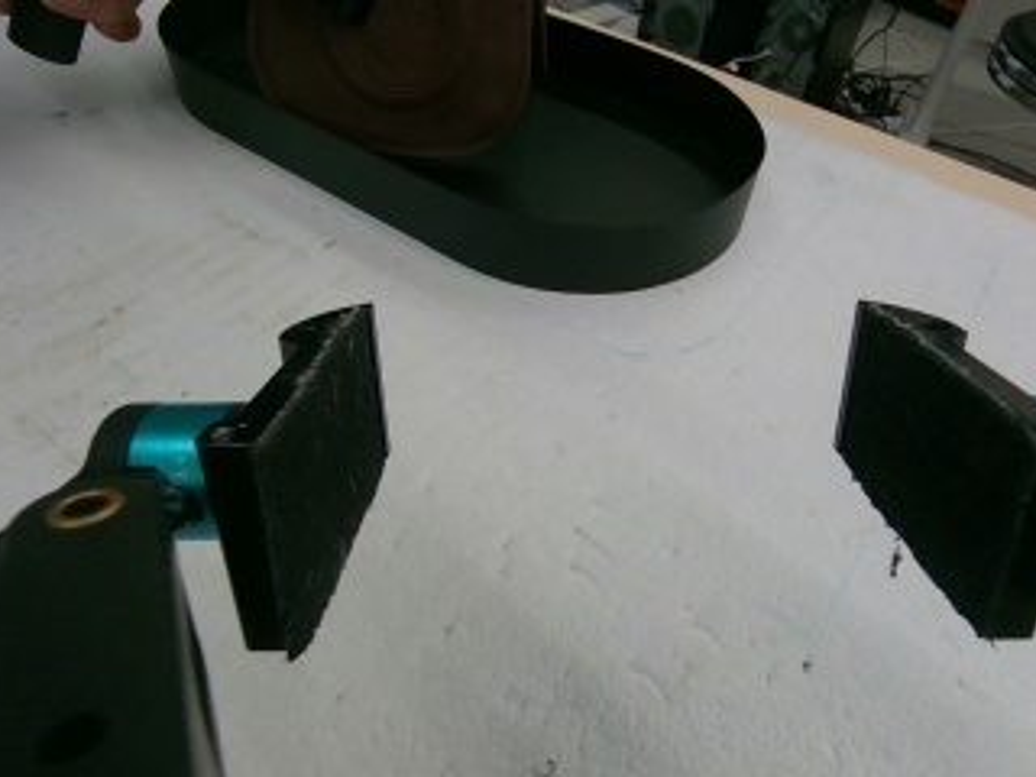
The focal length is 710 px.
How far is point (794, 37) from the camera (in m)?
1.502
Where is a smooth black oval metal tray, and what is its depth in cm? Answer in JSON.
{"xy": [597, 205], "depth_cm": 29.8}
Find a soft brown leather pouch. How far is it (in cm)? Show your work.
Location: (403, 72)
Edges: (257, 79), (529, 79)
Size in pixels = 529 - 257 = 272 px
Real size ~ 11.4 cm
Distance from the camera = focal length * real size / size in pixels = 710 * 11.4 / 272 = 29.8 cm
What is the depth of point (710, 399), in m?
0.227
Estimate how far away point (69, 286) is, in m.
0.239
